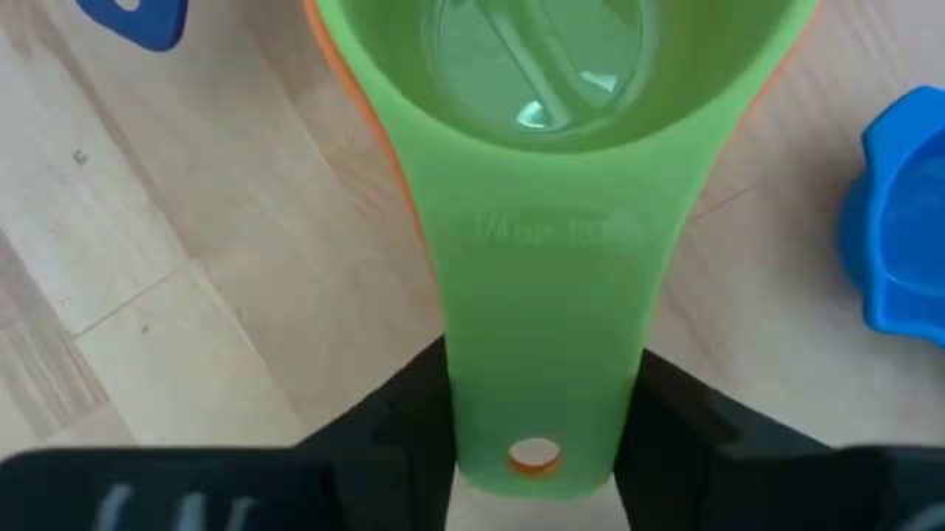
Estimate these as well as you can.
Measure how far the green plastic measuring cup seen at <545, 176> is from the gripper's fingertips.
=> 5.7 centimeters.
